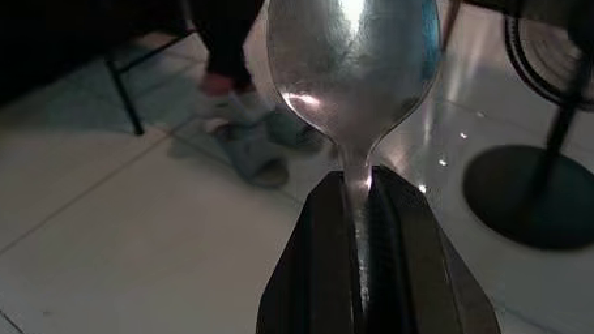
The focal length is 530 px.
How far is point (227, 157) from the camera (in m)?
1.294
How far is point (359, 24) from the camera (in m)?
0.116
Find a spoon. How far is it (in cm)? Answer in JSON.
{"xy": [351, 26], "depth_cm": 11.6}
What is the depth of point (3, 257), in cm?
108.9
